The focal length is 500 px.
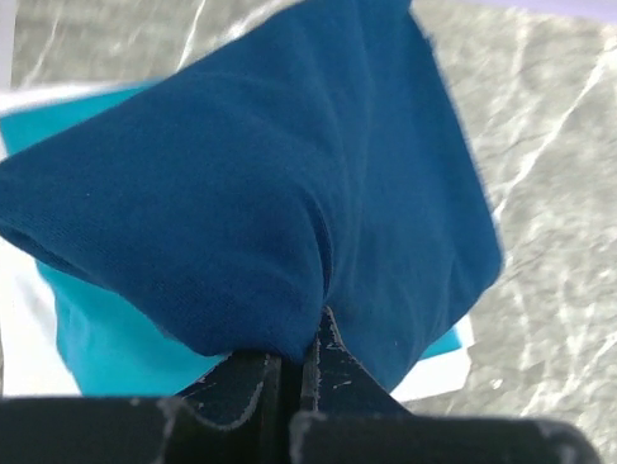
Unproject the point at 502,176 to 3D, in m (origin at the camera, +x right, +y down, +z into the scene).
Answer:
(0.139, -0.039, 0.354)

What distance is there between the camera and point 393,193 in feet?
0.803

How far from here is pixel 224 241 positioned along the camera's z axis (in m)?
0.128

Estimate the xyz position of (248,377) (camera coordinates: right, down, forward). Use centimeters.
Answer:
(-1.1, 2.6, 8.9)

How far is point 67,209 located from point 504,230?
298 mm

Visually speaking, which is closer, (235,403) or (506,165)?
(235,403)

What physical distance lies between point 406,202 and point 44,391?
0.737 ft

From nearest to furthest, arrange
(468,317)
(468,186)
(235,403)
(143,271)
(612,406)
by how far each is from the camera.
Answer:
(235,403) → (143,271) → (468,186) → (468,317) → (612,406)

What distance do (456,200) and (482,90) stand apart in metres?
0.122

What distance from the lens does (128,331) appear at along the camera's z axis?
0.248 metres

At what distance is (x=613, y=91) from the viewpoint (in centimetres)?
37.4

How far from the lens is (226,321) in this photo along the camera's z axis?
11.5 cm

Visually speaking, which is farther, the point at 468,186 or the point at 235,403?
the point at 468,186

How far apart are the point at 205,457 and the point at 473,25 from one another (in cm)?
38.0

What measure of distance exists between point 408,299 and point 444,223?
56 millimetres

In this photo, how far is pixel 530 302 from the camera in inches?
13.76

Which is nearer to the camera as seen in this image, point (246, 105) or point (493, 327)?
point (246, 105)

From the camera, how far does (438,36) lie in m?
0.355

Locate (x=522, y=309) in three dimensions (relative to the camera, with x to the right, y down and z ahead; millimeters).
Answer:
(154, 56, 348)

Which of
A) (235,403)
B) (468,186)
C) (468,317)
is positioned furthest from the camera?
(468,317)

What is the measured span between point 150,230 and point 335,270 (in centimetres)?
6.1

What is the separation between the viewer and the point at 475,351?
340 millimetres

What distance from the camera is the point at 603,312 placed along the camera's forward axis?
0.358 m
